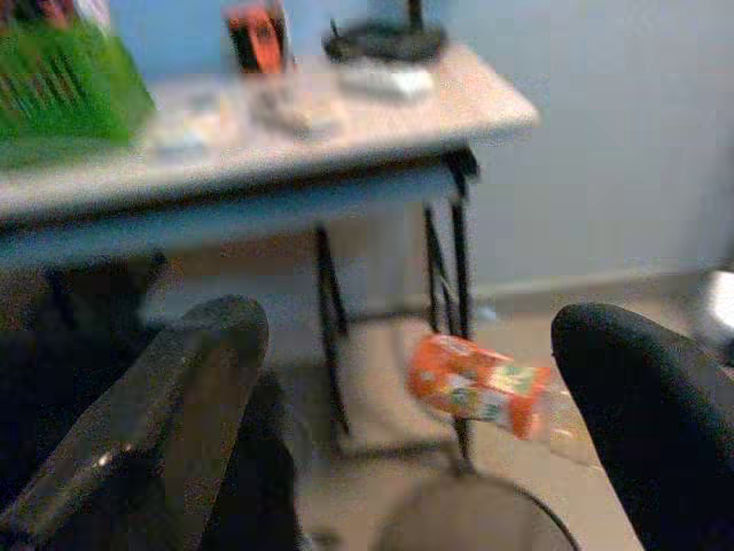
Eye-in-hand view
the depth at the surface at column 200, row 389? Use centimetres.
6.8 centimetres
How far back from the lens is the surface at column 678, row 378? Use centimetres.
6.6 centimetres
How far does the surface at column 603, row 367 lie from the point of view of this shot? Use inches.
3.3 inches
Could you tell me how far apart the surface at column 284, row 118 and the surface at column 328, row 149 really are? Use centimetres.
7.1 centimetres
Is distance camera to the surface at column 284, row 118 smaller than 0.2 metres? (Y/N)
N
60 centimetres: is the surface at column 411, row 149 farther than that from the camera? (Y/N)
N
